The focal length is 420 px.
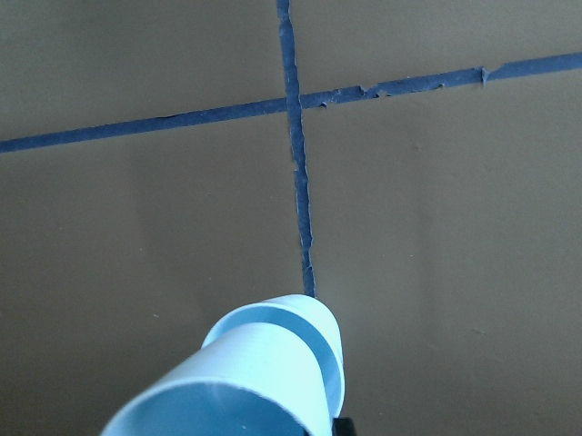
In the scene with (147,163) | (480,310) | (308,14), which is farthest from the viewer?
(147,163)

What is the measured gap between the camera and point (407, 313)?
11.11 inches

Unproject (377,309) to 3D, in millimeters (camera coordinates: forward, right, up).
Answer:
(286, 58, -63)

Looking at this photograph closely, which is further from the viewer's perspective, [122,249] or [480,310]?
[122,249]

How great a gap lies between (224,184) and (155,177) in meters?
0.055

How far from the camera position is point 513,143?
268 millimetres

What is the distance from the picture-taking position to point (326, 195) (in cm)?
29.2

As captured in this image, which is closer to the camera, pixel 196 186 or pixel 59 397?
pixel 196 186

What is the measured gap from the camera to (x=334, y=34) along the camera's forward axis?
11.42 inches

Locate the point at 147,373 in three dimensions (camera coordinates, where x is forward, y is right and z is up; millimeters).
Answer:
(320, -110, -120)

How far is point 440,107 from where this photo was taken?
27.7cm

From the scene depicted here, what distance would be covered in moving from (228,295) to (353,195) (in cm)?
11.5

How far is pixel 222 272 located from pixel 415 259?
136 mm

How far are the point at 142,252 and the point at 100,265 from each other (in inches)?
1.48

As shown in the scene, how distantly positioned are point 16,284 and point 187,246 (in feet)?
0.507

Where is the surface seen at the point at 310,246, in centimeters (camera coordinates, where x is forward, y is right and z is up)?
(29.5, 1.3, -2.1)

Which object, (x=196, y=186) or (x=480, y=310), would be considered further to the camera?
(x=196, y=186)

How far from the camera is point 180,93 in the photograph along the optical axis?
1.028ft

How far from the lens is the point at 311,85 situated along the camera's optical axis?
0.294m

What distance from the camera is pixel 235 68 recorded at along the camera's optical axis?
1.000ft

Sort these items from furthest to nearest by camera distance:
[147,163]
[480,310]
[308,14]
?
[147,163], [308,14], [480,310]

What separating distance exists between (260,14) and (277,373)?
256mm

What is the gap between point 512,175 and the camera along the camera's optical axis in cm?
26.9
